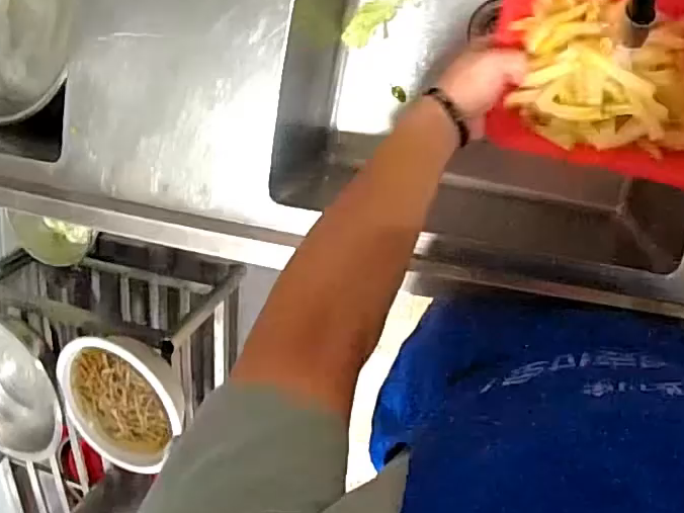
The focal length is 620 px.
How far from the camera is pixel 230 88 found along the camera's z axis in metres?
0.690

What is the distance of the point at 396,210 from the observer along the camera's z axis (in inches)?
19.73

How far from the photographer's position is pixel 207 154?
2.350 ft

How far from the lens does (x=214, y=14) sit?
670 mm

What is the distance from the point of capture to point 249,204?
0.729 m

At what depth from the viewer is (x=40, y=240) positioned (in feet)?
4.588

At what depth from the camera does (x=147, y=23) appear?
0.686 meters

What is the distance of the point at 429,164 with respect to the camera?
0.527m

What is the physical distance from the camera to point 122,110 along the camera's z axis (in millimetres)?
721
